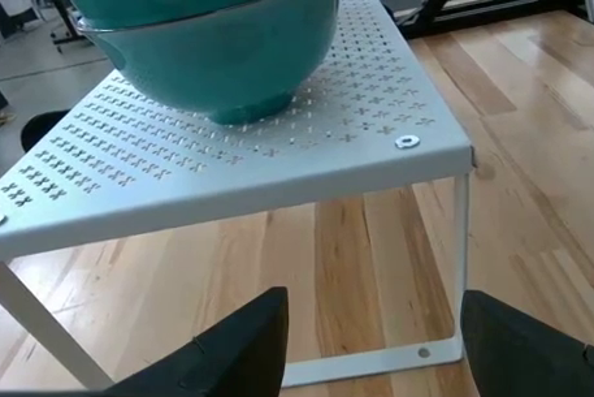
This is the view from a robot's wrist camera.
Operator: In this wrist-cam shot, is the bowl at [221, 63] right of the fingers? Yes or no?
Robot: No
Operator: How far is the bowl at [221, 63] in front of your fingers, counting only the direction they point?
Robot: Approx. 7.3 centimeters
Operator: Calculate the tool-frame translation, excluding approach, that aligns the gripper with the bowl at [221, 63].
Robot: Left by 5.7 centimeters and up by 6.3 centimeters
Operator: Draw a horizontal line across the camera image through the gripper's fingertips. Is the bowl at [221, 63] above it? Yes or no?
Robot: Yes
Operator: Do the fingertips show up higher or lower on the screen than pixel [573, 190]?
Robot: Lower
